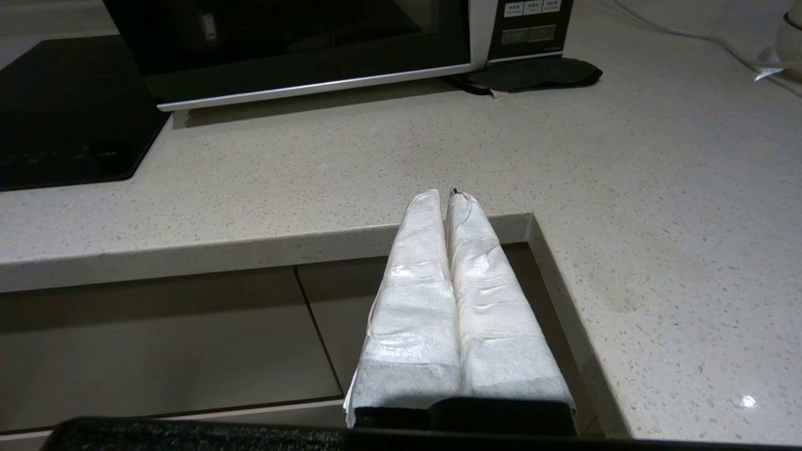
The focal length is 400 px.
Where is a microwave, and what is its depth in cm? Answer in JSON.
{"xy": [223, 52], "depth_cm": 42.1}
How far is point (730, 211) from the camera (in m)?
0.329
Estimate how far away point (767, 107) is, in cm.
42.4
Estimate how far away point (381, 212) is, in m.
0.358
